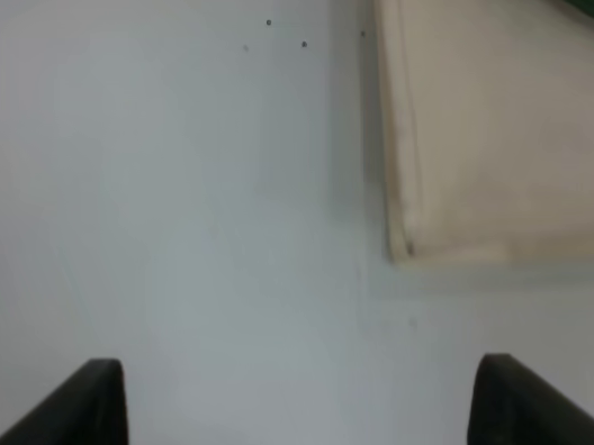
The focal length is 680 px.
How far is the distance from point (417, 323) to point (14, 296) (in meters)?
0.22

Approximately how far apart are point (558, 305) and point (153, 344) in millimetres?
214

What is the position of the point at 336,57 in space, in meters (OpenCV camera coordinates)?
(0.022, -0.093, 0.389)

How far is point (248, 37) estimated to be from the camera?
1.289ft

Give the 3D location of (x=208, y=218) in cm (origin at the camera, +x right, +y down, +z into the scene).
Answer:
(-4.9, -0.2, 37.6)

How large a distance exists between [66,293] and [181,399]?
85 millimetres

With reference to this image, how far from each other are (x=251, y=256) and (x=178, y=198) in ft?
0.17

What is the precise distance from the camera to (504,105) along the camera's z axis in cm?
36.8

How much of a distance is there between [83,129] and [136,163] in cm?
3.7

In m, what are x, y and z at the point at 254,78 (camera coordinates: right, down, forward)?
(-0.024, -0.082, 0.389)

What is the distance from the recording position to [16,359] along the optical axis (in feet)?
1.20

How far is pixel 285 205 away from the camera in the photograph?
0.38 metres

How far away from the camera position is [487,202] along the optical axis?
0.35 m

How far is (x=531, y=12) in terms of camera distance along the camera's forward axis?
0.39 metres

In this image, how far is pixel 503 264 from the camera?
368 mm

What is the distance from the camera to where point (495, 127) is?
36.4 cm

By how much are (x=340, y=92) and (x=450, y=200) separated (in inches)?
3.49

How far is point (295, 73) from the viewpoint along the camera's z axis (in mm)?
388
